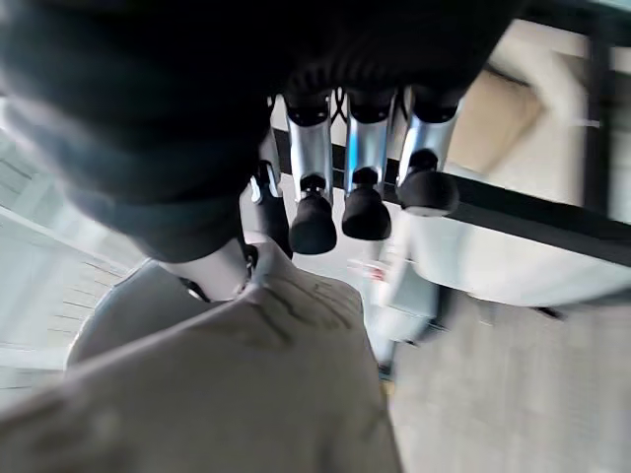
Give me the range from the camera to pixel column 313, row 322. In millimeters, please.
Approximately 107mm
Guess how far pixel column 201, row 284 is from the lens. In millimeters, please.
Approximately 95mm
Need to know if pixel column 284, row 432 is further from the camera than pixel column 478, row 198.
No
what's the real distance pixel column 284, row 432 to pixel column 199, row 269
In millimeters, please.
Approximately 50mm
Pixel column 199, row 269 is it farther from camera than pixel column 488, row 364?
No
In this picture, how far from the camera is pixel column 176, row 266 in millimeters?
Approximately 86mm
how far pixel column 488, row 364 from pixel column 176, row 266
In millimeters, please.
Approximately 1482mm
